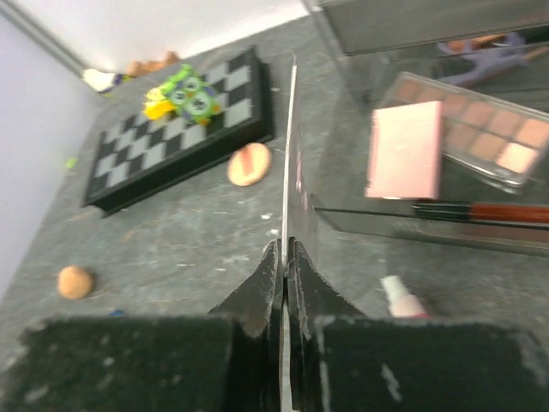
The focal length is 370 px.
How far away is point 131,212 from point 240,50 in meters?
0.32

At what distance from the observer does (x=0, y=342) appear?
1.875 ft

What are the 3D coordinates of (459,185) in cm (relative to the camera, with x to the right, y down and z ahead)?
(14.4, -1.6, 28.1)

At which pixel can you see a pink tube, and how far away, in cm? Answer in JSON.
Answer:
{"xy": [403, 299], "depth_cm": 27.1}

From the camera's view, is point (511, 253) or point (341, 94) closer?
point (511, 253)

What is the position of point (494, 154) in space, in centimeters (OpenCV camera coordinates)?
(15.4, -3.6, 25.2)

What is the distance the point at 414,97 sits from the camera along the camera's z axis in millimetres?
301

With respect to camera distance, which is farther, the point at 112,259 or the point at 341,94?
the point at 112,259

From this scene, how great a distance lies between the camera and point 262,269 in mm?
111

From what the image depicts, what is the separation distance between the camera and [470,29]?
0.24 m

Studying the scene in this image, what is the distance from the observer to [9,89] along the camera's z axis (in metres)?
0.73

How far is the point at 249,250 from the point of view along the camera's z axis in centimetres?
40.4

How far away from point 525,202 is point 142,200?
0.48m

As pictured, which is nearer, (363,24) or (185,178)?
(363,24)

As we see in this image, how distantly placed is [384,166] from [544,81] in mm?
156

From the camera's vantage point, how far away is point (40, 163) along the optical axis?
2.536ft

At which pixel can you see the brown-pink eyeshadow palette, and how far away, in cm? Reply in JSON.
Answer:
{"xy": [478, 129], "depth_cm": 26.4}

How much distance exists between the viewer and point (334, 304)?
0.274ft

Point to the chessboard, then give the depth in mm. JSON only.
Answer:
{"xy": [177, 146], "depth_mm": 505}

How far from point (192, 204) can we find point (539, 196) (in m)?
0.38
